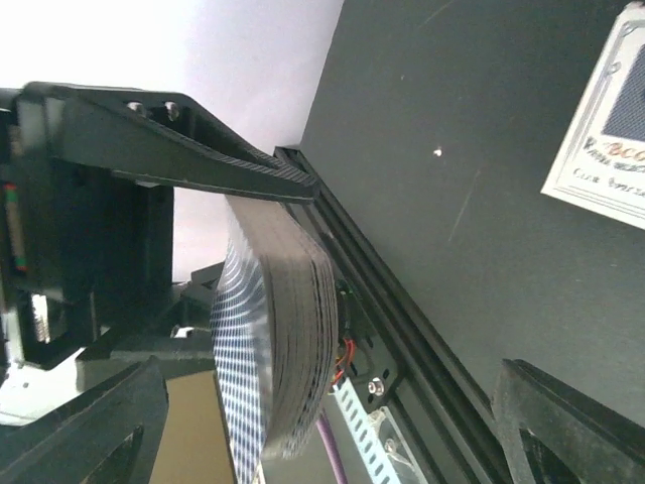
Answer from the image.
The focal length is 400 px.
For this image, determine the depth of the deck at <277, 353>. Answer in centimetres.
9.4 cm.
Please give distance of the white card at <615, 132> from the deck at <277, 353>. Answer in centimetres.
18.7 cm.
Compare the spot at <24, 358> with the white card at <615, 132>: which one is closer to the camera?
The spot at <24, 358>.
